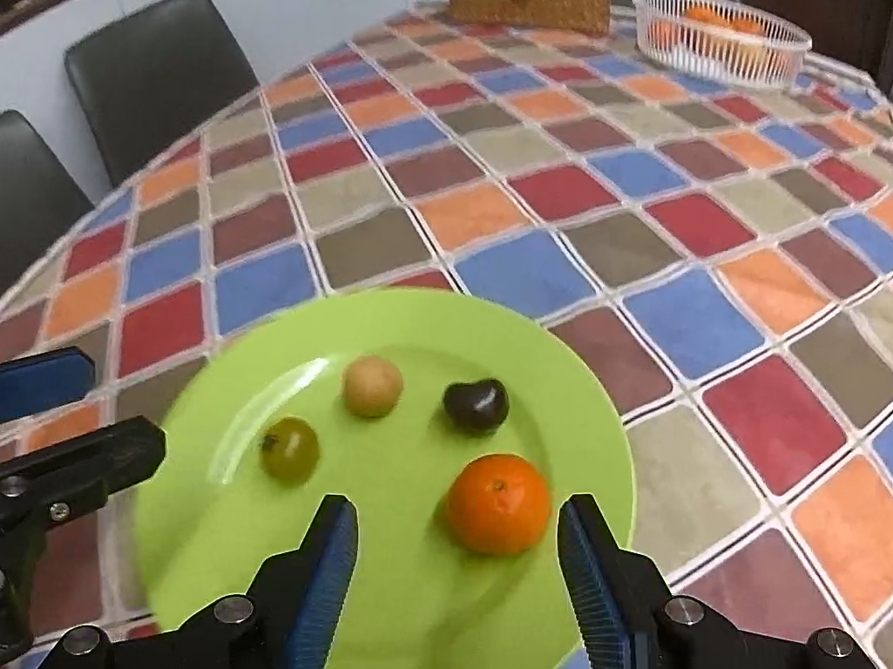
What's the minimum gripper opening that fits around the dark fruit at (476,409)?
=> 2.8 centimetres
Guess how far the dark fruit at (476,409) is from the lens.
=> 23.3 centimetres
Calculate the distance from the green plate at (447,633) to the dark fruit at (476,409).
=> 9.5 centimetres
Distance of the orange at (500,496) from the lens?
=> 19.1 centimetres
